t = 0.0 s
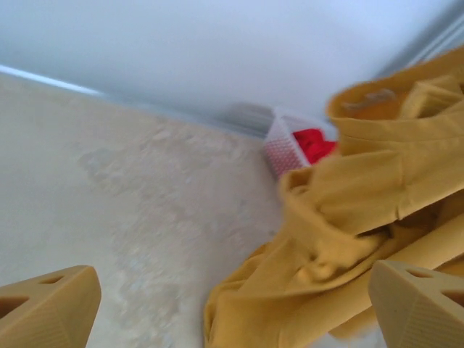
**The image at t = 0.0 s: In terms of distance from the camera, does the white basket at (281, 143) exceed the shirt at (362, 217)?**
yes

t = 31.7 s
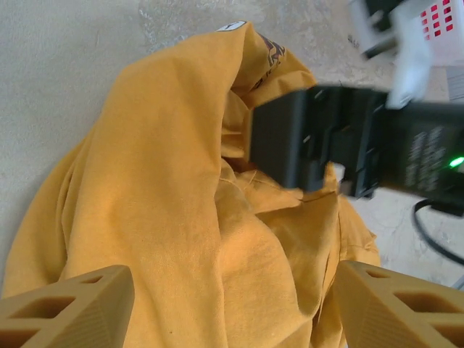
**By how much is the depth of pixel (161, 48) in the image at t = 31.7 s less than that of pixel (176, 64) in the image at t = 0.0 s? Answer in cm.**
36.8 centimetres

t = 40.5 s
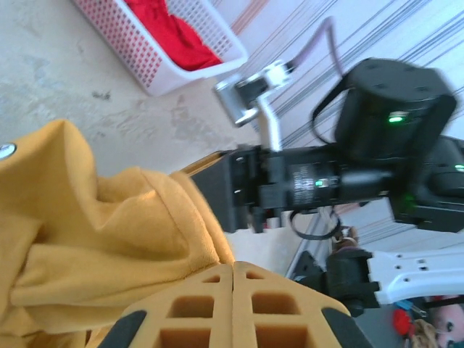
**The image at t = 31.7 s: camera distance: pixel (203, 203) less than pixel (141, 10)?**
yes

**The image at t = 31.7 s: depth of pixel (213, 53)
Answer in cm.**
16.4 centimetres

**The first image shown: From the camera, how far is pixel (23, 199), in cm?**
33.1 centimetres

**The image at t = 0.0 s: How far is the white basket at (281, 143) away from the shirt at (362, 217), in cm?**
43.3 centimetres

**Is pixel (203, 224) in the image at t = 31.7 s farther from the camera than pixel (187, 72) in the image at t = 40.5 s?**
no

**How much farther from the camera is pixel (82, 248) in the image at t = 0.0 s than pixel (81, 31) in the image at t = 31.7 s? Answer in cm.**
13.5 centimetres

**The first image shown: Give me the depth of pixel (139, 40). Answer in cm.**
53.6 centimetres

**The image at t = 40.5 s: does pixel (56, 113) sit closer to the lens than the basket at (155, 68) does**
yes

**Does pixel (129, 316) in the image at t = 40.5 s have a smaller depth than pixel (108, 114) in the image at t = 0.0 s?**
yes

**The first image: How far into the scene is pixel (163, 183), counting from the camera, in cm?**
46.7 centimetres

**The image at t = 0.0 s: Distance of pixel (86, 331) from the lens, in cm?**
8.8 centimetres

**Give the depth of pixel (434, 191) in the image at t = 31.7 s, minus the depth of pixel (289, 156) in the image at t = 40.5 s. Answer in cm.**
-9.3 centimetres

